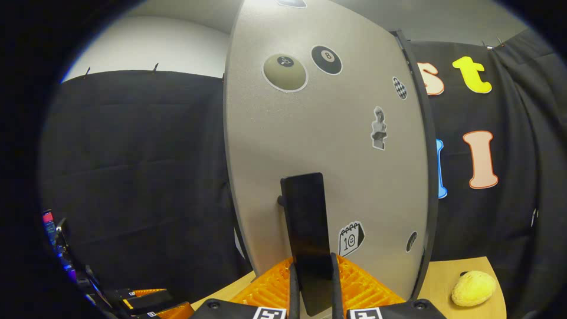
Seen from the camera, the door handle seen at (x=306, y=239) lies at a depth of 11.3cm.
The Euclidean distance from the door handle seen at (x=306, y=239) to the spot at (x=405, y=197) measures 20.6cm.
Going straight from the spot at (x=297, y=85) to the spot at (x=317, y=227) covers 13.5cm.
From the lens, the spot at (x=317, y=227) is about 11.6cm away.
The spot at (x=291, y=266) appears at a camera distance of 11.2cm.
